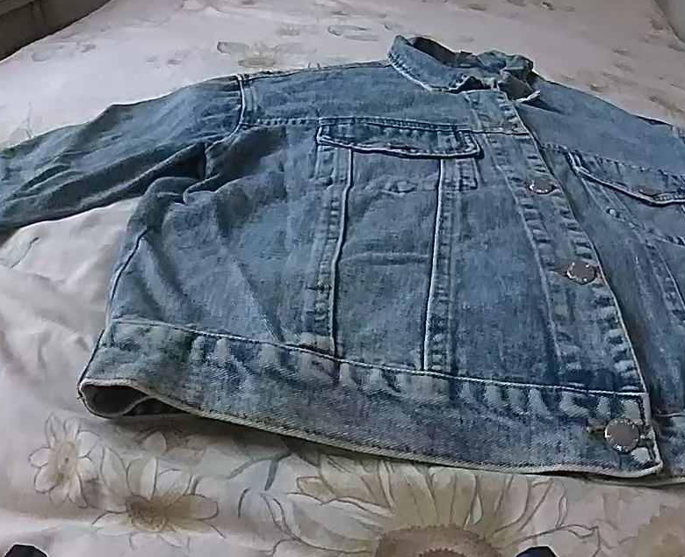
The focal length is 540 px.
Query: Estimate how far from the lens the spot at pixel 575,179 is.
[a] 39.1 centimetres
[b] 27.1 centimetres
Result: a
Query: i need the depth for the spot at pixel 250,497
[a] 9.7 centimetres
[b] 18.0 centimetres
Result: b
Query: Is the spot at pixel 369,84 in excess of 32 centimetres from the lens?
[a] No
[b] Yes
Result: b
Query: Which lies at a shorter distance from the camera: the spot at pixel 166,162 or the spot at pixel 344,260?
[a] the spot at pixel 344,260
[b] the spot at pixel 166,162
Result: a
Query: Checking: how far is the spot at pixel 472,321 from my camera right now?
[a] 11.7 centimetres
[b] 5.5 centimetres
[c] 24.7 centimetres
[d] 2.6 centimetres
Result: c
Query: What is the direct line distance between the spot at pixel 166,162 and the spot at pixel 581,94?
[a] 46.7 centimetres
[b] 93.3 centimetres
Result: a
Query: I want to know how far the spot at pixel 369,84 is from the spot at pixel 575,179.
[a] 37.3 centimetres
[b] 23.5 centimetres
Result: b
